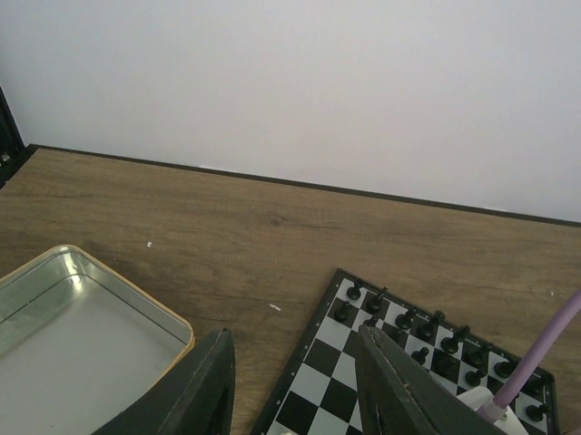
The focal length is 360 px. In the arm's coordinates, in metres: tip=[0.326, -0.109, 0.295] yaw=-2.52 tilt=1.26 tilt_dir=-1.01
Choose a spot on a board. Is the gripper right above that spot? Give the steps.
Board: pixel (313, 398)
Going straight down, the gripper lands: below the picture
Gap right in the picture ≈ 0.069 m
Gap up in the picture ≈ 0.090 m
Picture right, in the arm's axes = (cos(yaw), sin(yaw)) = (cos(-2.52), sin(-2.52)) = (-0.813, -0.582)
Picture up, in the arm's axes = (-sin(yaw), cos(yaw)) = (0.582, -0.813)
Move = gap right * picture right + gap up * picture up = 0.069 * (-0.813, -0.582) + 0.090 * (0.582, -0.813) = (-0.004, -0.113) m
New position = tip + move = (0.326, -0.109) + (-0.004, -0.113) = (0.322, -0.222) m
Length of the move = sqrt((-0.004)^2 + (-0.113)^2) = 0.113 m
Lined up (within 0.02 m)? 0.113 >= 0.02, so no
